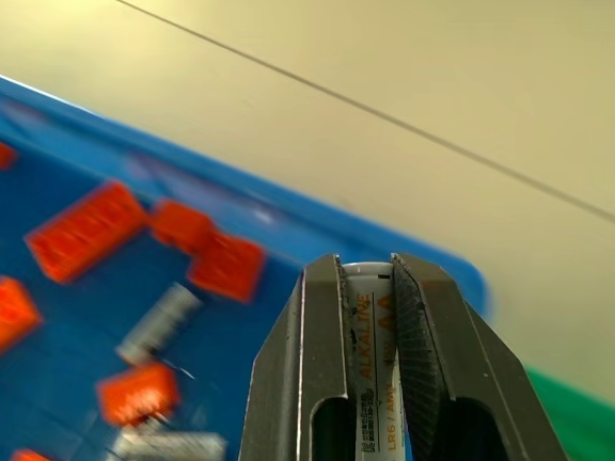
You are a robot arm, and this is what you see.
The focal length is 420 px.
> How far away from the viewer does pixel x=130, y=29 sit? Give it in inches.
13.1 inches.
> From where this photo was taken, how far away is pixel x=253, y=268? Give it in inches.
8.9 inches.
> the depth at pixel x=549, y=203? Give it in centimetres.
24.9 centimetres.
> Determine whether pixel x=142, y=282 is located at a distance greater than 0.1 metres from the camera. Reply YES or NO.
YES.
